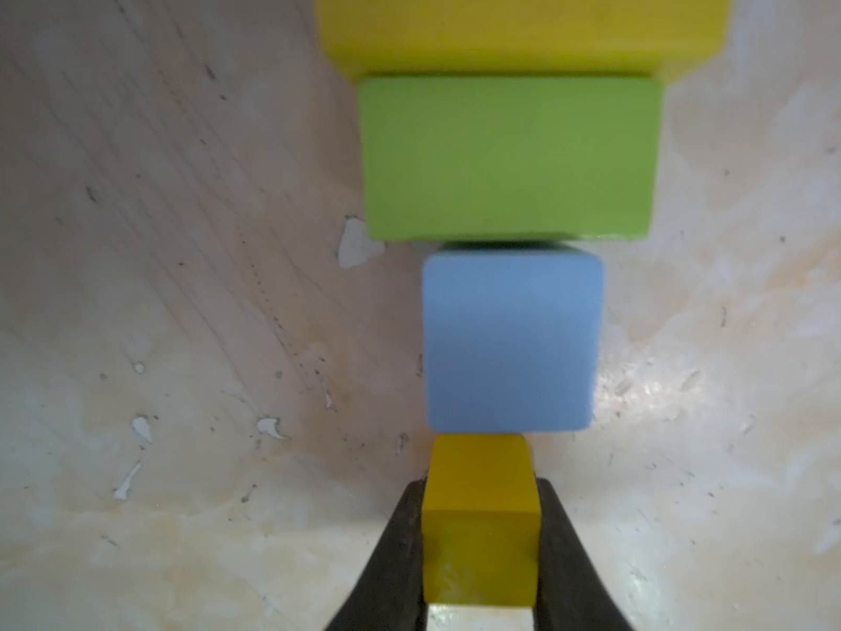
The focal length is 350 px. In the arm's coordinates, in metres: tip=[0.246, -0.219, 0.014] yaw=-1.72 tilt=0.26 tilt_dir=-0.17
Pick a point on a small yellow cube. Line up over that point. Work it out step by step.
Small yellow cube: pixel (480, 508)
Where the gripper would land: (473, 501)
Error right in the image ≈ 0.001 m
Error up in the image ≈ 0.017 m
Image right, in the arm's axes = (cos(yaw), sin(yaw)) = (cos(-1.72), sin(-1.72)) = (-0.149, -0.989)
Image up, in the arm's axes = (-sin(yaw), cos(yaw)) = (0.989, -0.149)
Move = error right × image right + error up × image up = 0.001 × (-0.149, -0.989) + 0.017 × (0.989, -0.149) = (0.017, -0.004) m
Goal = tip + move = (0.246, -0.219) + (0.017, -0.004) = (0.263, -0.223) m
Length of the move = √(0.017² + (-0.004)²) = 0.017 m
Lined up before moving (within 0.02 m)? 0.017 < 0.02, so yes
